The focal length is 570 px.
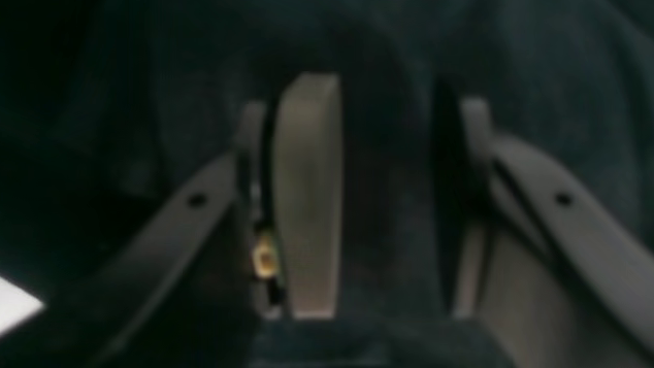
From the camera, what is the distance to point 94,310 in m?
0.066

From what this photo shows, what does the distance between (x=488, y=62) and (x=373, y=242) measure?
0.050 m

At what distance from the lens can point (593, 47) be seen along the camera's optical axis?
12.3cm

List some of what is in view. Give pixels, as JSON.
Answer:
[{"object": "T-shirt", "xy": [648, 84]}]

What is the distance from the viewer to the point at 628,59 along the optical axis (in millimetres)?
123

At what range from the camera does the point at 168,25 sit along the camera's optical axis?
133 millimetres

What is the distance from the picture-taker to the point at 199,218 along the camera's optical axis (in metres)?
0.084

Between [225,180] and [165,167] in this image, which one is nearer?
[225,180]

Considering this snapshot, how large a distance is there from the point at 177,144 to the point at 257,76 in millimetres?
26

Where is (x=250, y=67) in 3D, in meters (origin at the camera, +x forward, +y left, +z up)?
(0.131, 0.017, 0.027)

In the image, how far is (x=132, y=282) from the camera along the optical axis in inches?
2.77

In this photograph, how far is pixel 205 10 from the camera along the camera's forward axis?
130 mm

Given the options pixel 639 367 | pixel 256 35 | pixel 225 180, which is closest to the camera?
pixel 639 367

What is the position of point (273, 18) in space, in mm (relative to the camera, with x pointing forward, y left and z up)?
(128, 12, 38)

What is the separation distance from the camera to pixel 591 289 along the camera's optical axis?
0.206ft

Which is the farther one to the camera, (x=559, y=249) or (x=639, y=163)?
(x=639, y=163)

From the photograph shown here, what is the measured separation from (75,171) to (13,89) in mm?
26
